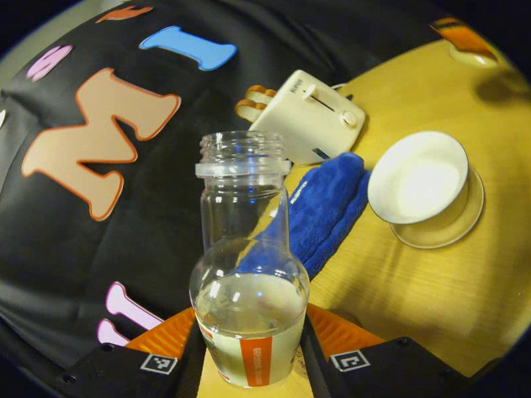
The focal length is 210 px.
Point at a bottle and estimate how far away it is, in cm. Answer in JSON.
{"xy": [248, 276], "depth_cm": 8.5}
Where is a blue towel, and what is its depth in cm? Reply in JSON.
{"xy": [327, 201], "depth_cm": 25.0}
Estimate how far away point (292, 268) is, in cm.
9.1
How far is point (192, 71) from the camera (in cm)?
41.1
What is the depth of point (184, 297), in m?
0.491
